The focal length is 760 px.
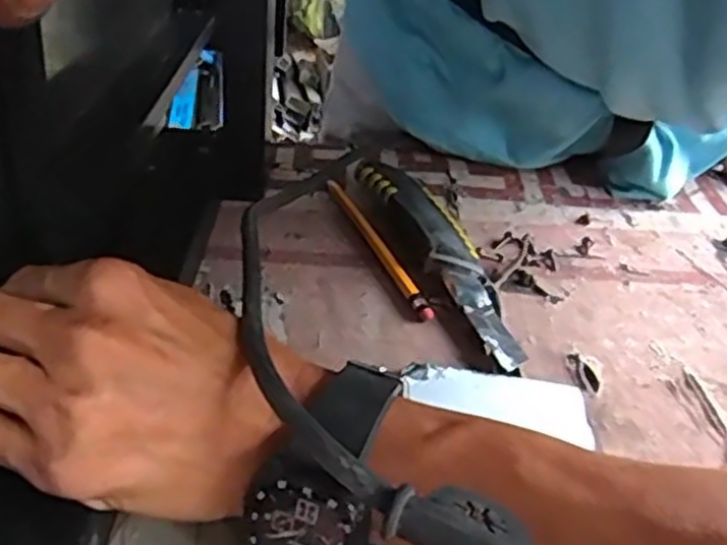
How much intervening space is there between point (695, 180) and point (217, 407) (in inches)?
16.86

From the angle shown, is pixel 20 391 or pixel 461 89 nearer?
pixel 20 391

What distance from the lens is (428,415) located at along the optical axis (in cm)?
24.9

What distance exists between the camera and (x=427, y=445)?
0.241m

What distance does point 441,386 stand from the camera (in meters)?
0.335

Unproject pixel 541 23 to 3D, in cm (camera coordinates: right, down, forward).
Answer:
(8.3, -11.7, 35.2)

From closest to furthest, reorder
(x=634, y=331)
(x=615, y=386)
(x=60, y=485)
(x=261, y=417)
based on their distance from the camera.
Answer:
(x=60, y=485) < (x=261, y=417) < (x=615, y=386) < (x=634, y=331)

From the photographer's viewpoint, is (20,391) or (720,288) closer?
(20,391)

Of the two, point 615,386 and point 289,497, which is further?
point 615,386

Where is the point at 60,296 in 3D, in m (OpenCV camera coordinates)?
(-0.096, 0.008, 0.244)

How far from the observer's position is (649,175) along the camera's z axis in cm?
49.2

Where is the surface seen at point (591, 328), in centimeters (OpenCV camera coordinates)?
(11.5, 2.8, 38.4)

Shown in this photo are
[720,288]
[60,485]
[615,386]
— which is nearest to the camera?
[60,485]

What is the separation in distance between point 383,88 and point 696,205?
234mm

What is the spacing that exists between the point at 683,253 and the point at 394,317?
201 millimetres

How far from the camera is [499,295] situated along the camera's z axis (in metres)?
0.405

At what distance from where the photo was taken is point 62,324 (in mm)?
228

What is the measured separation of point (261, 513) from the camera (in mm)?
235

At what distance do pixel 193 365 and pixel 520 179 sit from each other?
0.337 metres

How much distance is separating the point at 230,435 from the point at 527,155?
1.105 ft

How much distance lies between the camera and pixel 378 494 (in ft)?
0.634

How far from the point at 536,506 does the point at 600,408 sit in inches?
4.99

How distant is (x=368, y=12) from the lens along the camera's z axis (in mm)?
489
